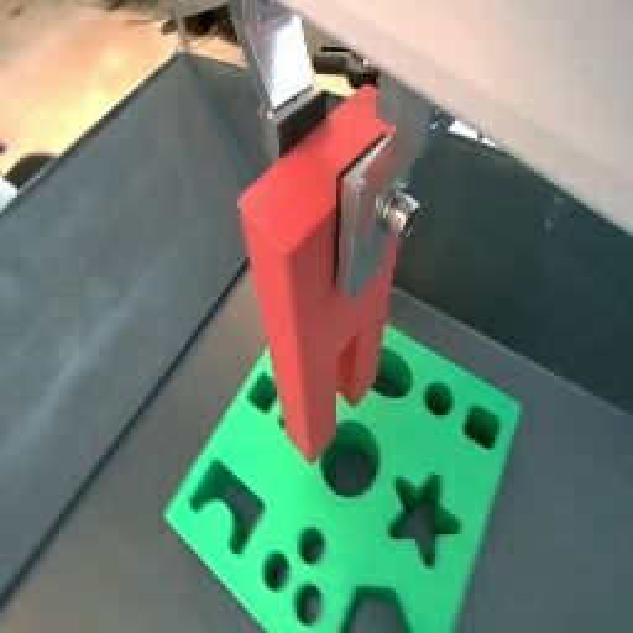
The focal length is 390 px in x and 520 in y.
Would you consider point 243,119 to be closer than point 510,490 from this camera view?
No

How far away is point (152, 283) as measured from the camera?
0.46m

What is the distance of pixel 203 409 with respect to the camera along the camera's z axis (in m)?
0.43

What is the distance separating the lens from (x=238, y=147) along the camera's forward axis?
1.742 ft

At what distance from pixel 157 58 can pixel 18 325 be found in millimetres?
2432

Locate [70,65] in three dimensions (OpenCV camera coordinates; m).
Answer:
(-1.574, -1.242, 2.518)

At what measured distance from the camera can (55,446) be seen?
398 millimetres

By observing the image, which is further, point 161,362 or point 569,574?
point 161,362

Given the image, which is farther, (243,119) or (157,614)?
(243,119)

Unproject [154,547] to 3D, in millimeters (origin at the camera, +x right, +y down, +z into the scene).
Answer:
(-151, 170, 374)

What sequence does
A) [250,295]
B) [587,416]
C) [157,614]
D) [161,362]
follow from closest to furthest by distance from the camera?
[157,614] → [587,416] → [161,362] → [250,295]

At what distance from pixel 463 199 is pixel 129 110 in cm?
39.3

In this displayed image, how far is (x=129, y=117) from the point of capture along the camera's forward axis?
0.46 meters

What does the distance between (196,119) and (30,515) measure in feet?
1.27

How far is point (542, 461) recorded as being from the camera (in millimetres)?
361

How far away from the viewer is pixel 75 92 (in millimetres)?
2347

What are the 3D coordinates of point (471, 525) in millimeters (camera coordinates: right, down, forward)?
(127, 123, 300)

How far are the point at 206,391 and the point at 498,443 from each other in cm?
30.3

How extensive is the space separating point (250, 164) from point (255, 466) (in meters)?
0.32

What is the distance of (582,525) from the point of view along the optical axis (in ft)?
1.09

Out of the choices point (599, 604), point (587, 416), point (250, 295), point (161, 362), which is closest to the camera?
point (599, 604)

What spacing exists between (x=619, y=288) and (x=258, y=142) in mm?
409

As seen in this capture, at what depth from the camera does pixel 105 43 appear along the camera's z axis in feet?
8.53
